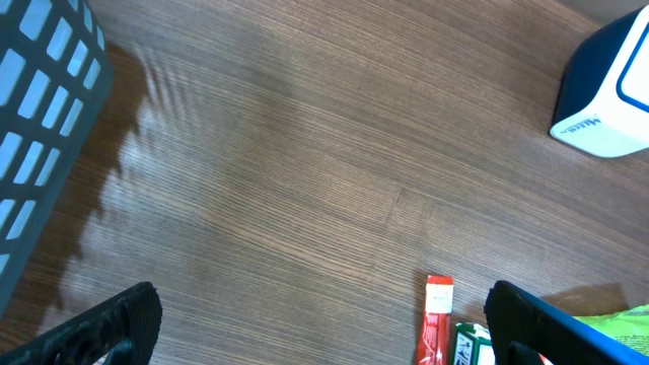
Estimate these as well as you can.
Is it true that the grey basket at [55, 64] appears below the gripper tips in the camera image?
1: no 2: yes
1
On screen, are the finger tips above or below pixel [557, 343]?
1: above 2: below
1
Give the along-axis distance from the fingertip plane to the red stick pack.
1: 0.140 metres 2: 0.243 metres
1
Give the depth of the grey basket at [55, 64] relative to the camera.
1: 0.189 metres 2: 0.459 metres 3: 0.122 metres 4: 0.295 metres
1
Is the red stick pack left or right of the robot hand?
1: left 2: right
2
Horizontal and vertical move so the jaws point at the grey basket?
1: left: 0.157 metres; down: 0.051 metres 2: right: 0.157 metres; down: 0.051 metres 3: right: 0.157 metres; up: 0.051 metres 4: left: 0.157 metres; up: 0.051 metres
4
